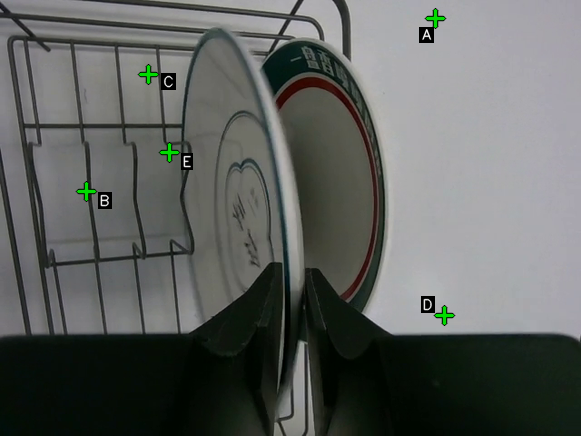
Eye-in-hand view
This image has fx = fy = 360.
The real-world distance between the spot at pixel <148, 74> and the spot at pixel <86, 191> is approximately 4.4 inches.
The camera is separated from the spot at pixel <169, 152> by 12.5 inches.
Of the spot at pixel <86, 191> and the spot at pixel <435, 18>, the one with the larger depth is the spot at pixel <435, 18>.
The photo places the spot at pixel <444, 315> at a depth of 17.3 inches.
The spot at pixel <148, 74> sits 11.9 inches from the camera.
